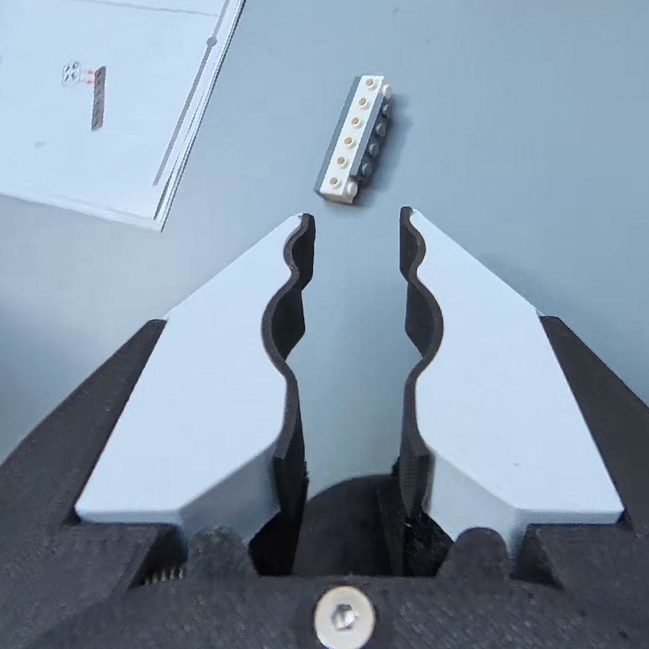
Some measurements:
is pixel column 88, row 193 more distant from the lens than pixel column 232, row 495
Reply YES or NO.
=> YES
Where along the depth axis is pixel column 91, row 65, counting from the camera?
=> 23.0 centimeters
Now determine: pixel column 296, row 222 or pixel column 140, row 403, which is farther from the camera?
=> pixel column 296, row 222
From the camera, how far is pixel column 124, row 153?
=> 21.8 centimeters
